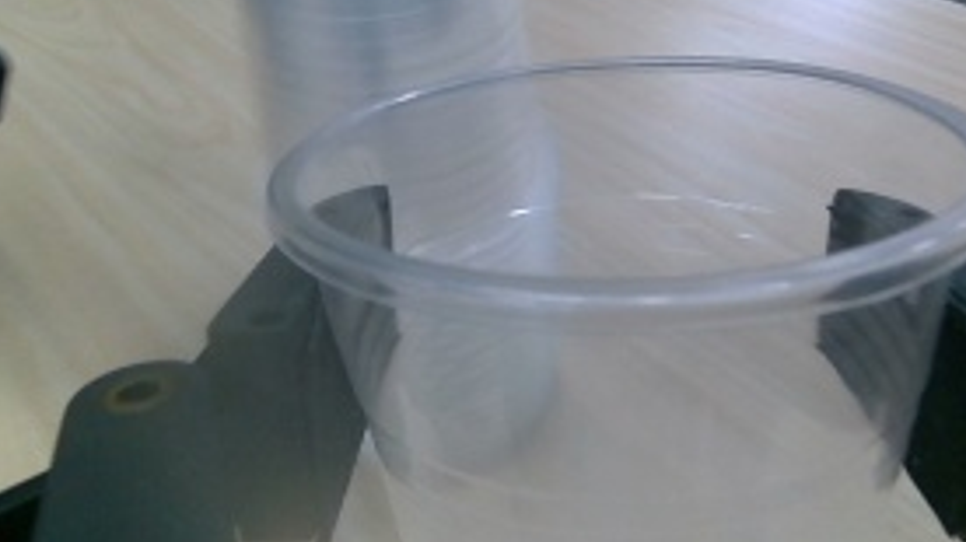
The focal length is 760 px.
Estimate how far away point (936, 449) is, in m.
0.083
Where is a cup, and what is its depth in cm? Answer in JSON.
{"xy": [635, 361], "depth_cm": 6.0}
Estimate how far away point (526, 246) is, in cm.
14.5
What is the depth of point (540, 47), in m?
0.397
